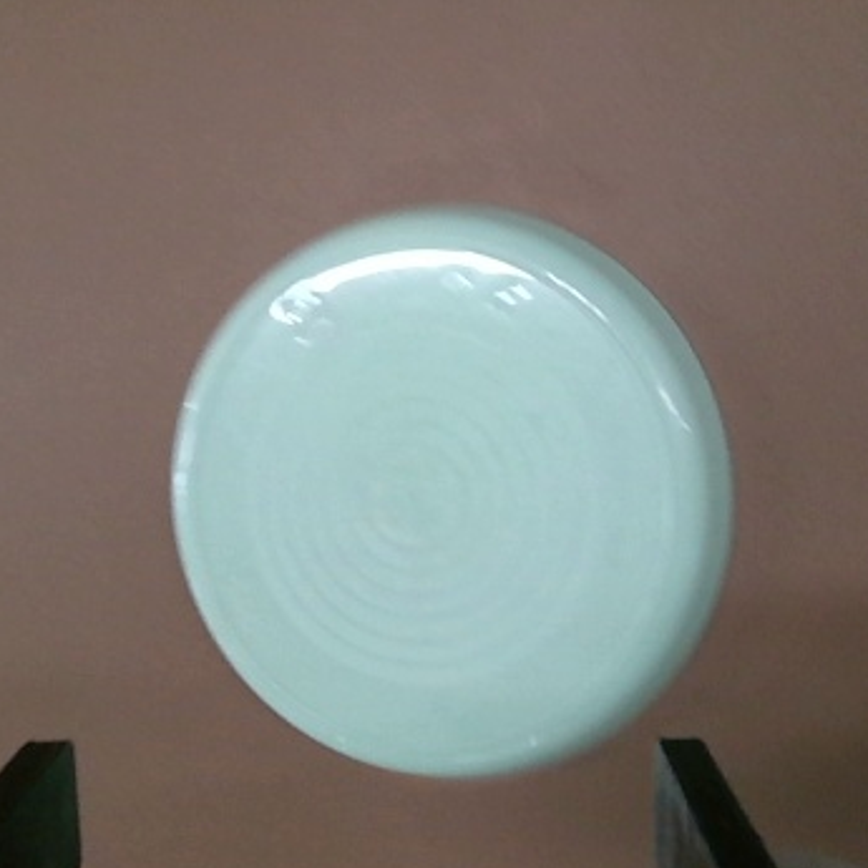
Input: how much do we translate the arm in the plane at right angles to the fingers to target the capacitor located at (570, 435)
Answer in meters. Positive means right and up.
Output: Can't see any capacitor
Input: Is a green plate in the frame? (Y/N)
Output: Y
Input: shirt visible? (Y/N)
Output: N
